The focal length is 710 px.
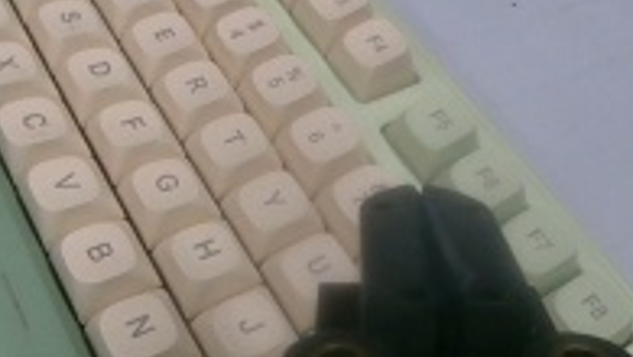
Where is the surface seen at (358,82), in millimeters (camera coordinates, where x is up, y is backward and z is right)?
(24, -184, 11)

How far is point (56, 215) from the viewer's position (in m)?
0.150

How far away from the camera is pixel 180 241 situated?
0.150 metres

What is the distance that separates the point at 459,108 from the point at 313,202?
0.044 meters

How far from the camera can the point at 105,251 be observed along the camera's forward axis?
0.147 metres

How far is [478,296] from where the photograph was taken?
80 millimetres

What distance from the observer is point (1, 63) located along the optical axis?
0.172m

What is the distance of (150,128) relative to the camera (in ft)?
0.546

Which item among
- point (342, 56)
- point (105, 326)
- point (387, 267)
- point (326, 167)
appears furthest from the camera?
point (342, 56)

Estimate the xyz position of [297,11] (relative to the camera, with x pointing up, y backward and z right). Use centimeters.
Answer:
(4.6, -19.8, -0.5)

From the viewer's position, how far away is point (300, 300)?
0.146 meters

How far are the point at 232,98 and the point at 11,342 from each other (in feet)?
0.245

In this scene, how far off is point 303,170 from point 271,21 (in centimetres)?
4.6

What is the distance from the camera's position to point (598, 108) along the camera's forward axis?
24.3 centimetres

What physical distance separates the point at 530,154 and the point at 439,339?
0.156m

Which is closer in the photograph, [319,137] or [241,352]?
[241,352]

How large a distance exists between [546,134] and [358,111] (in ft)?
0.268

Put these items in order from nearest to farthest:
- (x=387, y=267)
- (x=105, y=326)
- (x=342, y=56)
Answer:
(x=387, y=267) → (x=105, y=326) → (x=342, y=56)

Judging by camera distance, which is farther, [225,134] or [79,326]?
[225,134]

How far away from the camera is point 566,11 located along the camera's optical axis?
274 millimetres

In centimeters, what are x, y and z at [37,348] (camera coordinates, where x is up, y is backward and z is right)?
(-3.2, -13.4, -5.2)

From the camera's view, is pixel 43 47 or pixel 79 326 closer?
pixel 79 326

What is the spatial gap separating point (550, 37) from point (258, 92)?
0.452 feet
